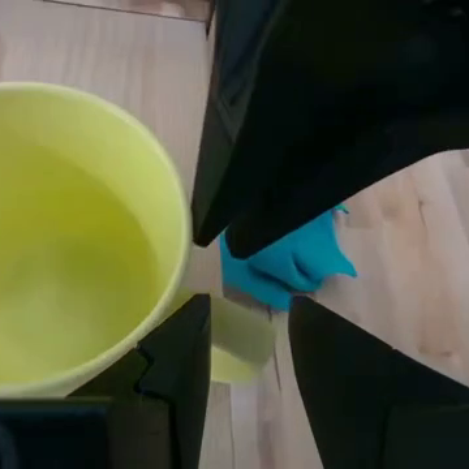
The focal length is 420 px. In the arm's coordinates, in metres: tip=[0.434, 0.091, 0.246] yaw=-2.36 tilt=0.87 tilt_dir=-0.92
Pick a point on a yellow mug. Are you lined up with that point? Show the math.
Yellow mug: at (3, 236)
Spot straight below the gripper: (181, 416)
Offset right in the picture ≈ -0.076 m
Offset up in the picture ≈ 0.032 m
Picture right, in the arm's axes = (cos(yaw), sin(yaw)) = (cos(-2.36), sin(-2.36)) = (-0.710, -0.704)
Picture up, in the arm's axes = (-sin(yaw), cos(yaw)) = (0.704, -0.710)
Move = offset right × picture right + offset up × picture up = -0.076 × (-0.710, -0.704) + 0.032 × (0.704, -0.710) = (0.076, 0.031) m
Goal = tip + move = (0.434, 0.091) + (0.076, 0.031) = (0.510, 0.122) m
Distance to move = √(0.076² + 0.031²) = 0.082 m
Lined up (within 0.02 m)? 0.082 ≥ 0.02, so no
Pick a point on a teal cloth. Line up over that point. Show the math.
Teal cloth: at (292, 266)
Spot straight below the gripper: (181, 416)
Offset right in the picture ≈ 0.082 m
Offset up in the picture ≈ 0.110 m
Picture right, in the arm's axes = (cos(yaw), sin(yaw)) = (cos(-2.36), sin(-2.36)) = (-0.710, -0.704)
Picture up, in the arm's axes = (-sin(yaw), cos(yaw)) = (0.704, -0.710)
Move = offset right × picture right + offset up × picture up = 0.082 × (-0.710, -0.704) + 0.110 × (0.704, -0.710) = (0.019, -0.136) m
Goal = tip + move = (0.434, 0.091) + (0.019, -0.136) = (0.453, -0.045) m
Distance to move = √(0.019² + (-0.136)²) = 0.137 m
Lined up to begin with (within 0.02 m)? 0.137 ≥ 0.02, so no
